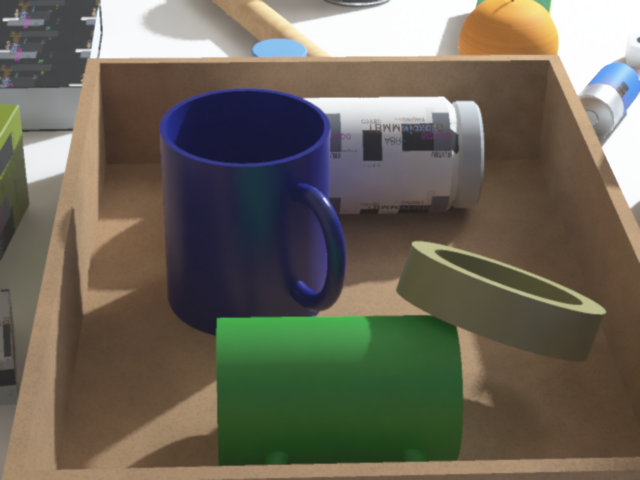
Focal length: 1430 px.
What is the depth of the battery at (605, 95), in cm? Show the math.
Actual size ≈ 3.2 cm
Endpoints: (590, 82), (625, 112)
Size in the image = √((625 - 590)² + (112 - 82)²) = 46 px
Depth = focal length · actual size / size in the image = 1430 · 3.2 / 46 = 99.5 cm
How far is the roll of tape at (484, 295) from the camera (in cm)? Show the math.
Actual size ≈ 9.6 cm
Endpoints: (404, 267), (595, 336)
Size in the image = √((595 - 404)² + (336 - 267)²) = 203 px
Depth = focal length · actual size / size in the image = 1430 · 9.6 / 203 = 67.6 cm
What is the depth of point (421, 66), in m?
0.910
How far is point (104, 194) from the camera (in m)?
0.902
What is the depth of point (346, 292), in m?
0.813
